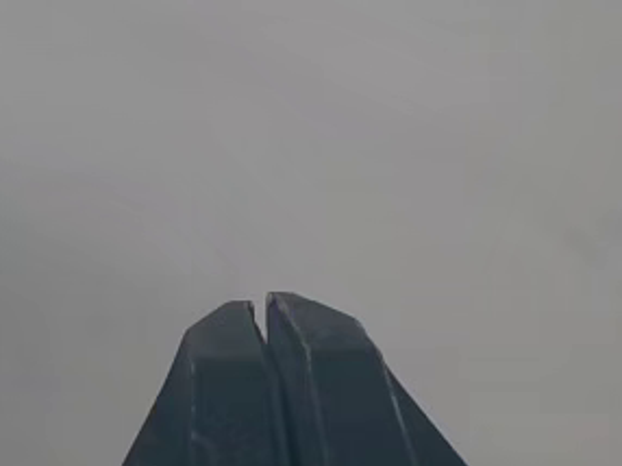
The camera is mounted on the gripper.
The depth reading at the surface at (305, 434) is 3 inches.
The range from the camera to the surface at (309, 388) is 3 inches.
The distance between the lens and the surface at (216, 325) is 3 inches.
